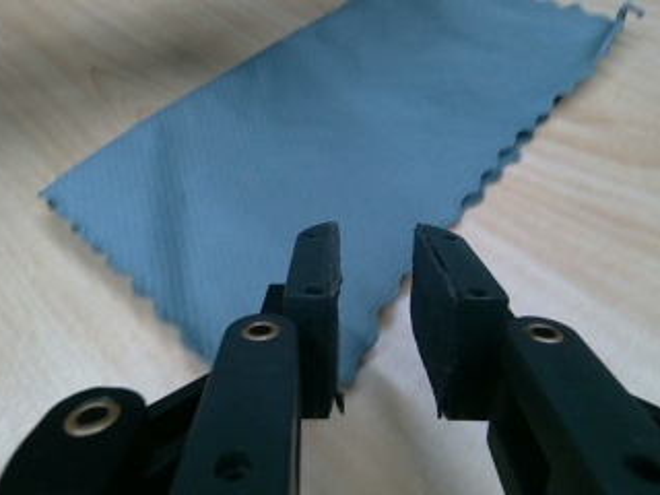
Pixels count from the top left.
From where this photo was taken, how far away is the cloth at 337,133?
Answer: The camera is 185 mm from the cloth at 337,133.
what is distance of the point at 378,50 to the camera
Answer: The camera is 217 mm from the point at 378,50.
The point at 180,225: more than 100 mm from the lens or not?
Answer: yes
